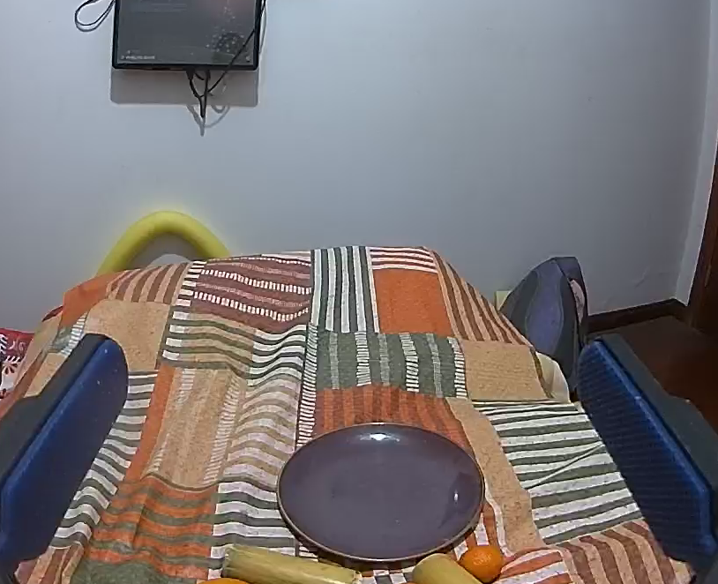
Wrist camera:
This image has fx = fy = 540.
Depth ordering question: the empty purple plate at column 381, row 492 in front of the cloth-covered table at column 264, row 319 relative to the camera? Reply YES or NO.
YES

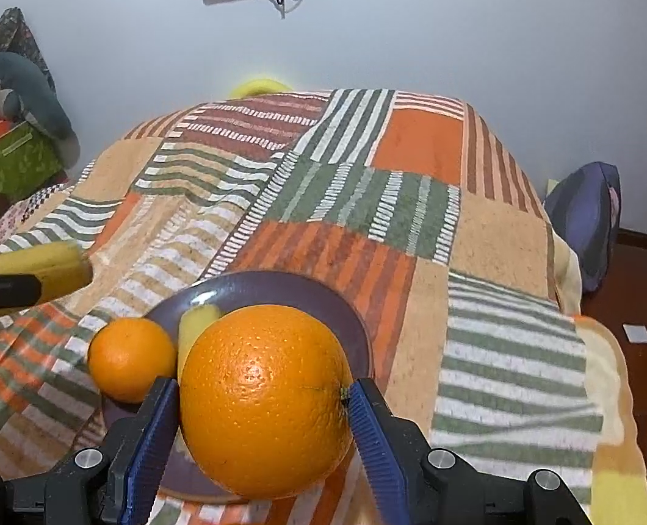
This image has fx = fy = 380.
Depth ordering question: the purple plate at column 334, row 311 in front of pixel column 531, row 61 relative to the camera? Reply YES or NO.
YES

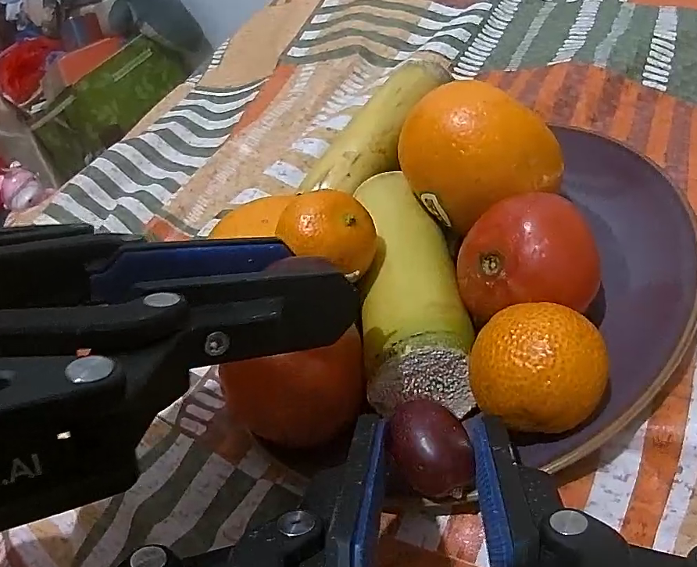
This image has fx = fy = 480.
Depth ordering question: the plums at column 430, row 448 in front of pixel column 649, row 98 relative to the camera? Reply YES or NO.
YES

